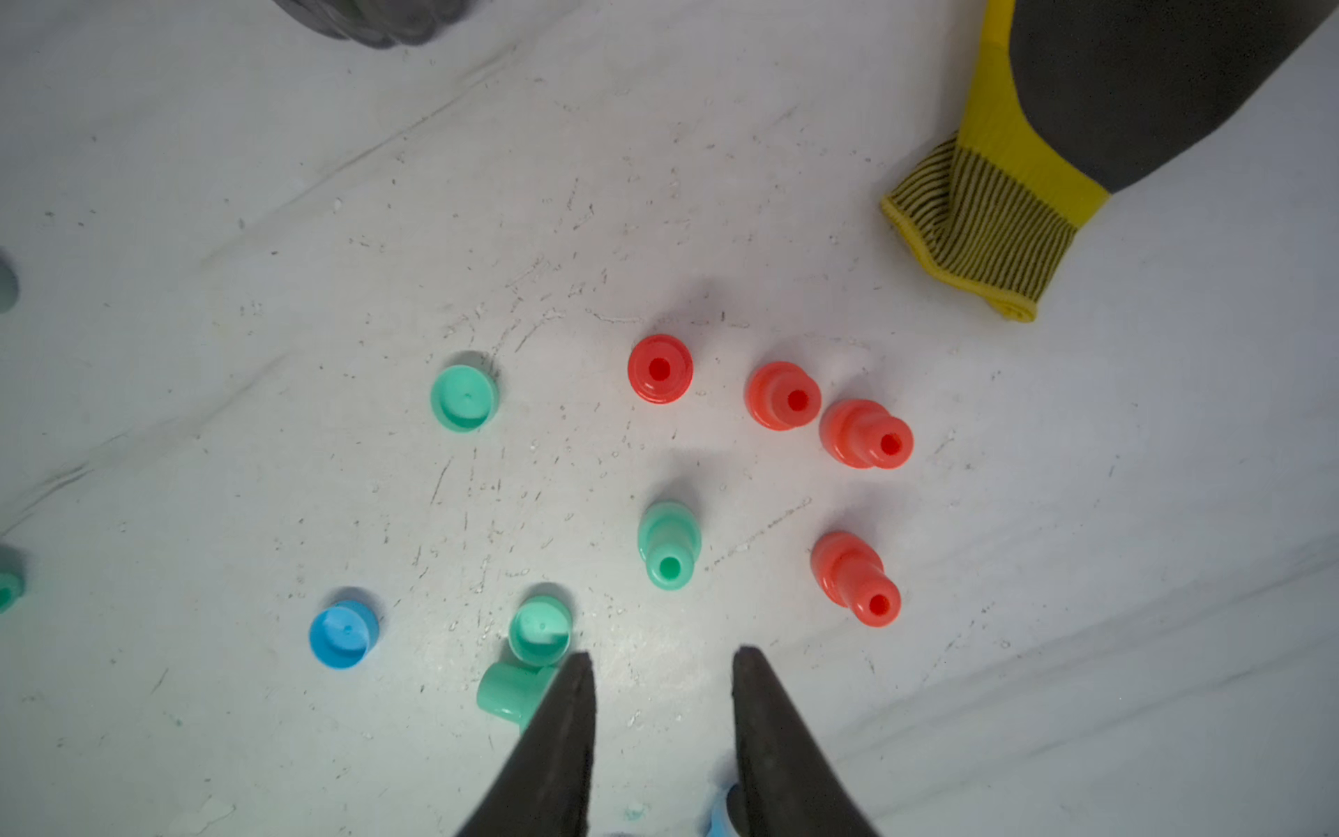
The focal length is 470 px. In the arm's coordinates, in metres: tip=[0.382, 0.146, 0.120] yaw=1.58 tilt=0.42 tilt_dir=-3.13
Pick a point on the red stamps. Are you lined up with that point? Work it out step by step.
Red stamps: at (782, 397)
Spot straight below the gripper: (664, 549)
Offset right in the picture ≈ 0.040 m
Offset up in the picture ≈ 0.051 m
Picture right, in the arm's axes = (cos(yaw), sin(yaw)) = (cos(1.58), sin(1.58)) = (-0.009, 1.000)
Picture up, in the arm's axes = (-sin(yaw), cos(yaw)) = (-1.000, -0.009)
Move = offset right × picture right + offset up × picture up = 0.040 × (-0.009, 1.000) + 0.051 × (-1.000, -0.009) = (-0.051, 0.040) m
Goal = tip + move = (0.382, 0.146) + (-0.051, 0.040) = (0.331, 0.186) m
Length of the move = √((-0.051)² + 0.040²) = 0.065 m
Lined up (within 0.02 m)? 0.065 ≥ 0.02, so no
